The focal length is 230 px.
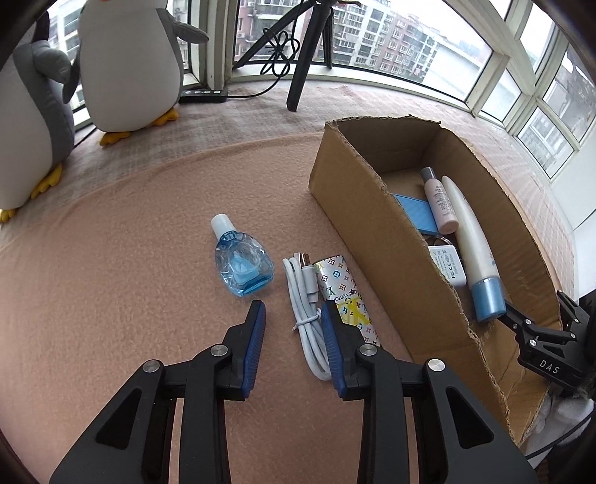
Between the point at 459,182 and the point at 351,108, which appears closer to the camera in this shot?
the point at 459,182

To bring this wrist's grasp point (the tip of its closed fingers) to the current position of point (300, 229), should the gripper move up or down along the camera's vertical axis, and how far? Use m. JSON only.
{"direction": "up", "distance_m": 0.047}

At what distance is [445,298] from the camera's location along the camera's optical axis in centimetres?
8.6

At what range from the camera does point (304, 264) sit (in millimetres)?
138

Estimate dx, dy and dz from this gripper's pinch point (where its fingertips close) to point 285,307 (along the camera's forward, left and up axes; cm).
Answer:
(0.3, 0.4, -0.1)

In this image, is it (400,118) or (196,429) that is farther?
(400,118)

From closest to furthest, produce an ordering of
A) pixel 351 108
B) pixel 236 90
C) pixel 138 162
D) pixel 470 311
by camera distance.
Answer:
pixel 470 311 < pixel 138 162 < pixel 236 90 < pixel 351 108

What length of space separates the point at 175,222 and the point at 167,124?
0.491ft

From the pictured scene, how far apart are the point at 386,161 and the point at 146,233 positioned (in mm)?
212

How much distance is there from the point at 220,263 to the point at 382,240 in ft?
0.301

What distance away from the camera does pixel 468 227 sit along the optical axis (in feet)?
0.489

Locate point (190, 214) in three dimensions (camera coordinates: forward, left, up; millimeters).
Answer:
(153, 75, 24)

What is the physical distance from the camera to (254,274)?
0.124 m

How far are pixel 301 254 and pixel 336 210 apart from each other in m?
0.040

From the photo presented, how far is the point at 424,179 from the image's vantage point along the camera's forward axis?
19.0 centimetres

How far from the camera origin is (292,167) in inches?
7.56

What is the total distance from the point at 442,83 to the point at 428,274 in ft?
2.448

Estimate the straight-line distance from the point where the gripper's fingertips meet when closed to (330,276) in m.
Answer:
0.029

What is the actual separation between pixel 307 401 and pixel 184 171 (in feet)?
0.632

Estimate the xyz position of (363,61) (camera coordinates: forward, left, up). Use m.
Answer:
(0.347, -0.146, 0.390)

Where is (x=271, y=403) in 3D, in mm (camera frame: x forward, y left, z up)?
(104, 12, -86)

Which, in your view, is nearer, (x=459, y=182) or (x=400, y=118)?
(x=400, y=118)

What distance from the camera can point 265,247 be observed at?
0.150 metres

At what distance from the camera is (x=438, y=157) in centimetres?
20.2

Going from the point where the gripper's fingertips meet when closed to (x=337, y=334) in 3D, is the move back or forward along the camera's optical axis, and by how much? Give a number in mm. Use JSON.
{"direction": "back", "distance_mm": 47}

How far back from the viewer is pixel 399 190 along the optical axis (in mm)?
195

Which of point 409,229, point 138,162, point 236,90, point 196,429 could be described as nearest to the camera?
point 196,429
